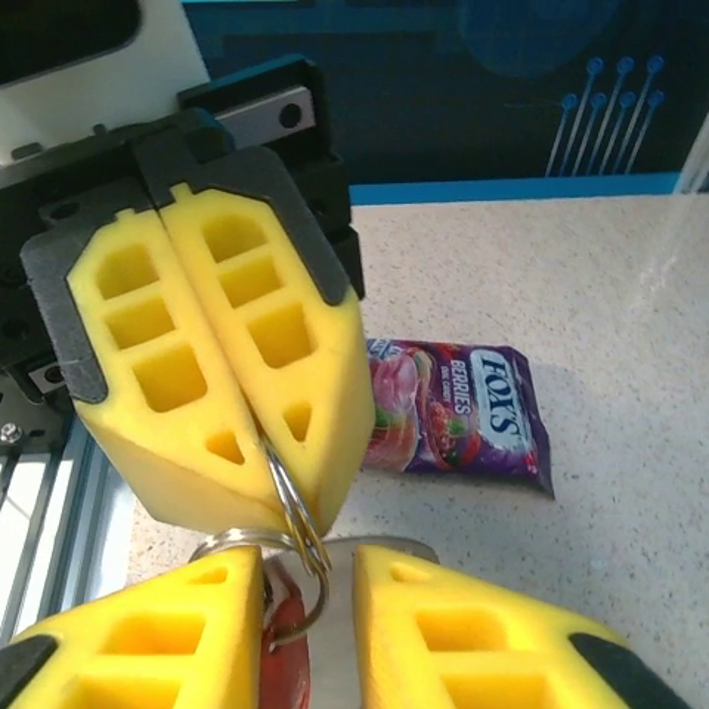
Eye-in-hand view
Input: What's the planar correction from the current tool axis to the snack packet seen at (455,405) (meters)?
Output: 0.105 to the right, 0.131 down
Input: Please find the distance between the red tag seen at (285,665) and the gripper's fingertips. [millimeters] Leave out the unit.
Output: 21
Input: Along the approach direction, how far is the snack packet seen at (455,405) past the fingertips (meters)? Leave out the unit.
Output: 0.275
